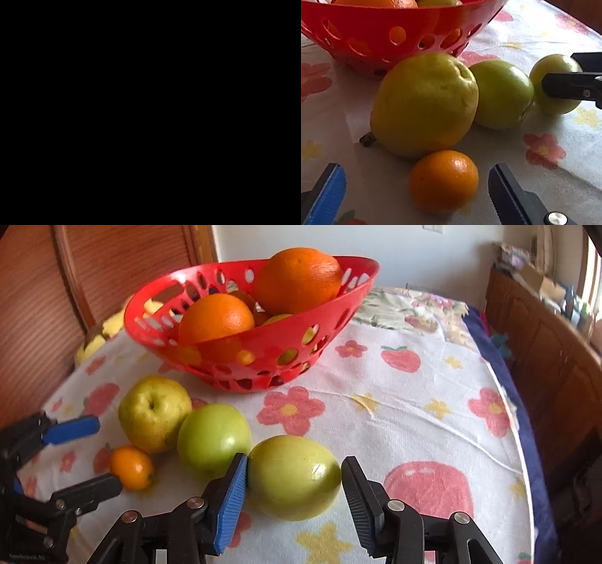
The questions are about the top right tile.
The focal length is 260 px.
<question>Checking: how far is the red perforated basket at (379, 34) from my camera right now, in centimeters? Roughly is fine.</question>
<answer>Measured from the camera, the red perforated basket at (379, 34) is 15 centimeters away.</answer>
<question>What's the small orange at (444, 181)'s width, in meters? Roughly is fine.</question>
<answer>For the small orange at (444, 181), the width is 0.04 meters.</answer>
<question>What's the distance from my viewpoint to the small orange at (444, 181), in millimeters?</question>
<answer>The distance between the lens and the small orange at (444, 181) is 120 millimeters.</answer>
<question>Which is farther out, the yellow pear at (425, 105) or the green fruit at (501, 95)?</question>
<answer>Ranking the yellow pear at (425, 105) and the green fruit at (501, 95) by depth, the farther comes out as the green fruit.</answer>
